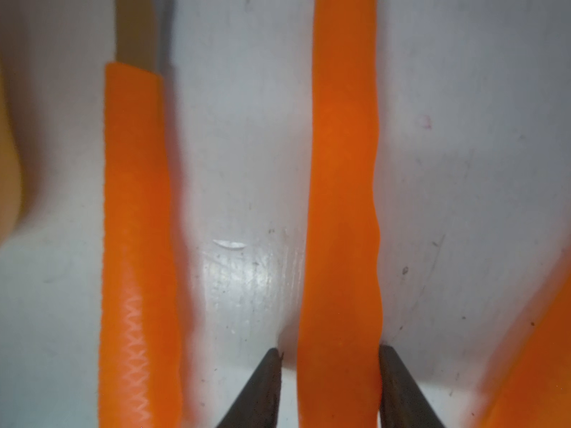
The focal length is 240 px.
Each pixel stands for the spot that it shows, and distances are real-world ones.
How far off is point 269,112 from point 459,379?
0.118 meters

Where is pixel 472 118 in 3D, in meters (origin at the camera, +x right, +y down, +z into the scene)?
(0.056, -0.027, 0.068)

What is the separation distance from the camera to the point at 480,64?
0.211ft

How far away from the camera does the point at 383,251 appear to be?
0.081 m

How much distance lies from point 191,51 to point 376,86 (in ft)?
0.178

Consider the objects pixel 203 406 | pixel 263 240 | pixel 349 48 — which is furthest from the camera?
pixel 203 406

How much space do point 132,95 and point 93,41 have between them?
0.023m

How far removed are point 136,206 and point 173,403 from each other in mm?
65

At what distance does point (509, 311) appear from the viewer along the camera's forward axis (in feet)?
0.263

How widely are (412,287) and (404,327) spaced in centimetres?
1.6

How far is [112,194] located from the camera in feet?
0.233

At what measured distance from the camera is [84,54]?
0.076 meters

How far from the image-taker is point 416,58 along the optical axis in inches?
2.61

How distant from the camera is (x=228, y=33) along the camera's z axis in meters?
0.071

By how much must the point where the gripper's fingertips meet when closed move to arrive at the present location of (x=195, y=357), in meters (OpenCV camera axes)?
(-0.048, 0.001, 0.006)

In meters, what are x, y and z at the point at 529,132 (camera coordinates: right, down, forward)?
(0.073, -0.023, 0.067)

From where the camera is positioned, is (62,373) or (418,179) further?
(62,373)

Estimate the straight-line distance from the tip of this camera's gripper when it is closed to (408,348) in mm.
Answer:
36

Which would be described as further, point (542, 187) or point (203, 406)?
point (203, 406)

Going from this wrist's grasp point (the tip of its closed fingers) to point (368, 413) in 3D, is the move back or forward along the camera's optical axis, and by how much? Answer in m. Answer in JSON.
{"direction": "back", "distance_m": 0.021}

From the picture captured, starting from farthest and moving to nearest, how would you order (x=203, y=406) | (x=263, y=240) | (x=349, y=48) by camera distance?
(x=203, y=406), (x=263, y=240), (x=349, y=48)

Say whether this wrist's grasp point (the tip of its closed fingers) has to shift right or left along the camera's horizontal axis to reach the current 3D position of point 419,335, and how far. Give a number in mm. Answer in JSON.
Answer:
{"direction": "right", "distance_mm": 39}

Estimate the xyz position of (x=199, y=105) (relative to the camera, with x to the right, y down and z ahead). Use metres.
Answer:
(-0.026, -0.031, 0.076)

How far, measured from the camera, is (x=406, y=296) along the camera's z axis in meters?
0.084

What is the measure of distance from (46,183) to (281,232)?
0.080 metres

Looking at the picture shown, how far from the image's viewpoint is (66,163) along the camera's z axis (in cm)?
8.5

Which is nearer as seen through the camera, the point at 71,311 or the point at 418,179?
the point at 418,179
